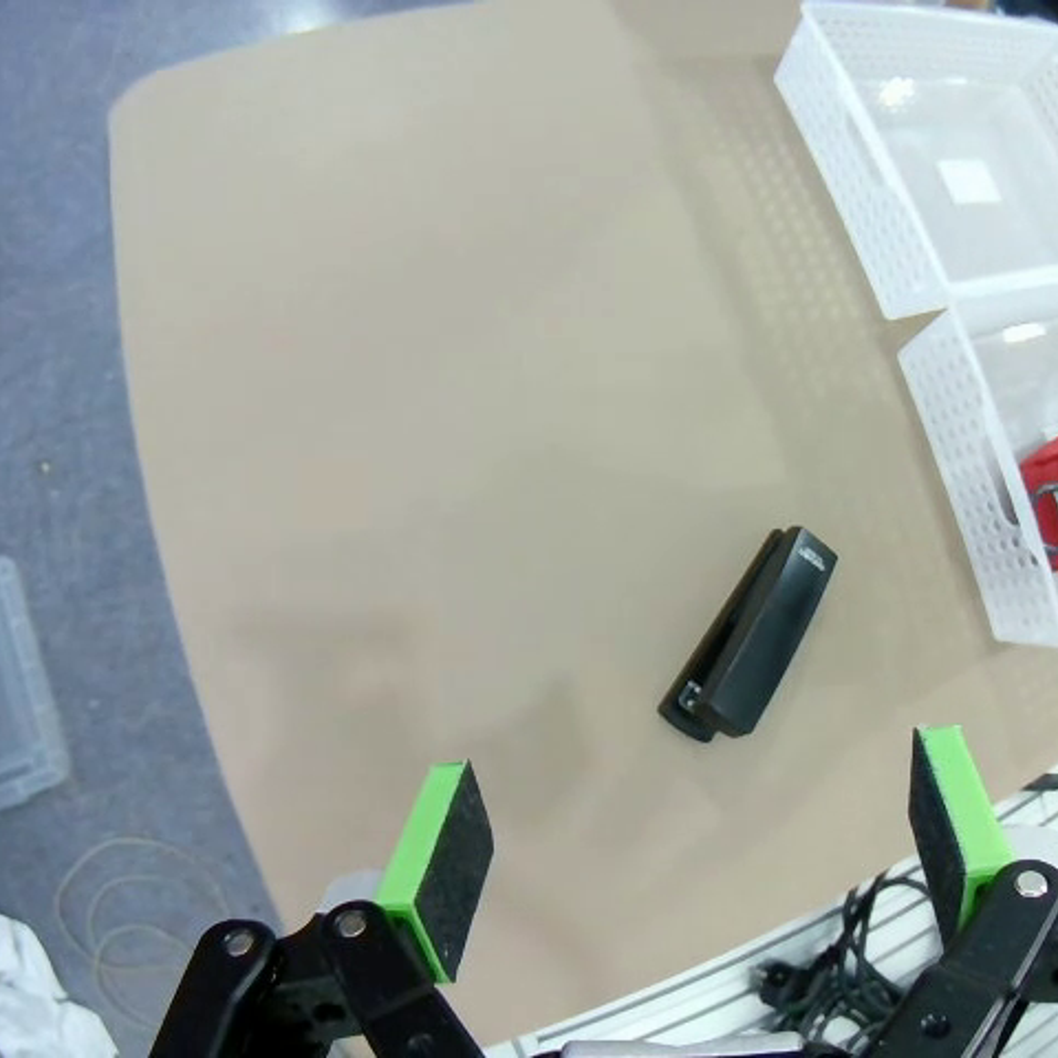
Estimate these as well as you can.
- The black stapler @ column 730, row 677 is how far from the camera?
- 14.5 in
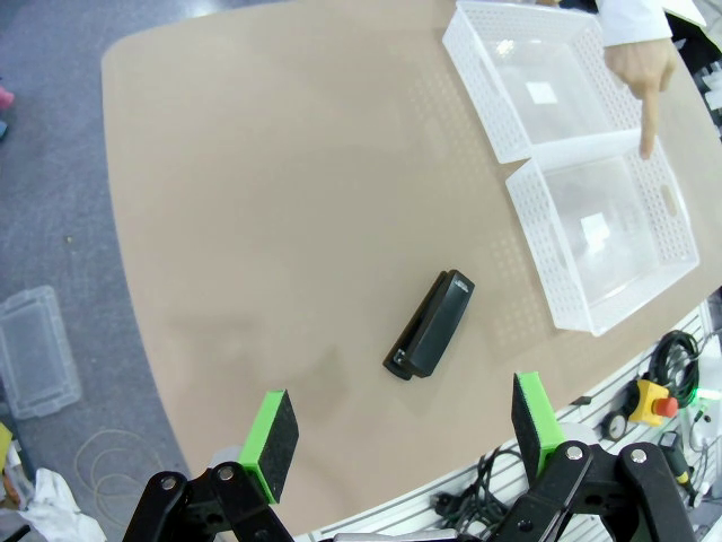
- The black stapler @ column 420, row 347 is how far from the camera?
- 14.5 in
